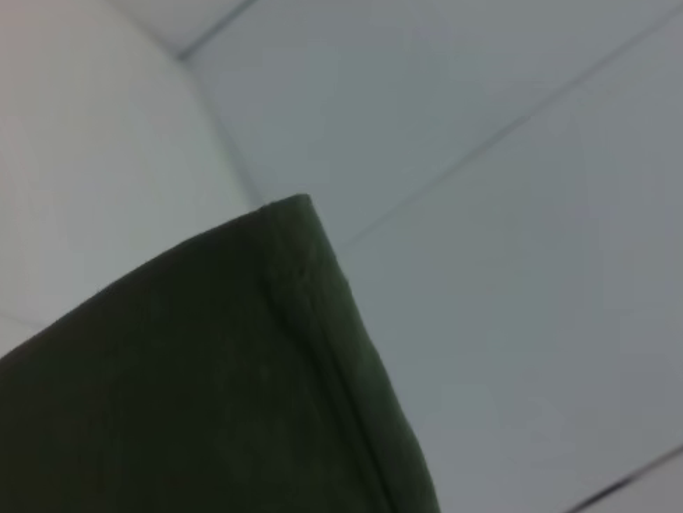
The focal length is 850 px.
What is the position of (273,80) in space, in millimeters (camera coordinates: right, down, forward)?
(-88, -225, 1091)

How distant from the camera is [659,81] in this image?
884mm

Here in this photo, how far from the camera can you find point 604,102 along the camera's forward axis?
35.53 inches

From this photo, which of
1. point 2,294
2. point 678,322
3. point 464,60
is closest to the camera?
point 2,294

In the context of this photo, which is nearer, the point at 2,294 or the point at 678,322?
the point at 2,294

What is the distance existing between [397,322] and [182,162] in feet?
0.955

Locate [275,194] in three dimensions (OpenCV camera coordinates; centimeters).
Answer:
(-8.1, -7.6, 104.6)

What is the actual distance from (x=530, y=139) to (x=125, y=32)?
0.489 meters

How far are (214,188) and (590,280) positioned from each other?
0.416 m

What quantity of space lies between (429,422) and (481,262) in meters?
0.178

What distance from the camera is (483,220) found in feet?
3.026

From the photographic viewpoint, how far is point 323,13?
108.3cm

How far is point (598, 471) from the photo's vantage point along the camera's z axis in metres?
0.804

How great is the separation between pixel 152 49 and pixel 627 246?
0.620 meters

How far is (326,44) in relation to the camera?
42.10 inches

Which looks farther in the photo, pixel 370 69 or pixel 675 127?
pixel 370 69

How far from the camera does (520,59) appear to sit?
954 millimetres

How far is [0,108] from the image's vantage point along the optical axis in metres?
0.619

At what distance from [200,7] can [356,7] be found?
20.1cm

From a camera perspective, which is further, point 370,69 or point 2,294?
point 370,69

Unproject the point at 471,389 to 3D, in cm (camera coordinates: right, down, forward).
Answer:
(13.2, 13.6, 87.6)

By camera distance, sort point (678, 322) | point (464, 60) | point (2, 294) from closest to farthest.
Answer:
point (2, 294) → point (678, 322) → point (464, 60)

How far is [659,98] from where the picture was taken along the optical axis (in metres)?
0.879
